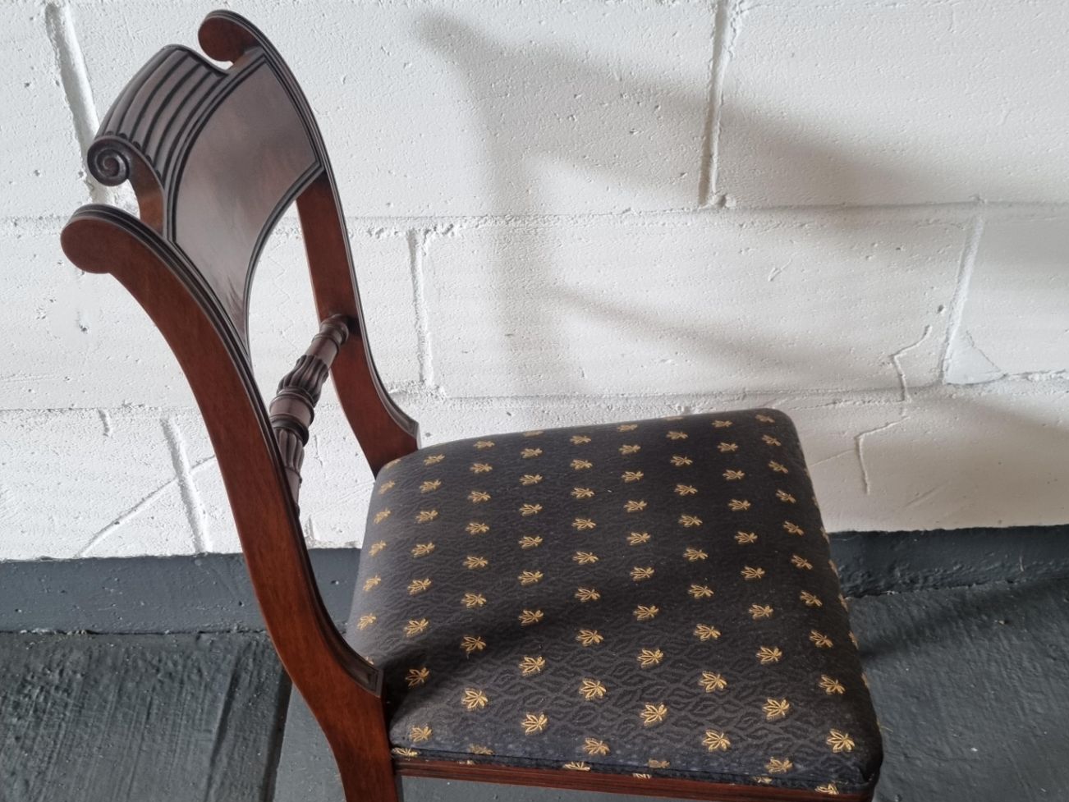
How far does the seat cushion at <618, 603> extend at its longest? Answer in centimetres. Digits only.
47

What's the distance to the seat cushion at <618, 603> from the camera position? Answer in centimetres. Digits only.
138

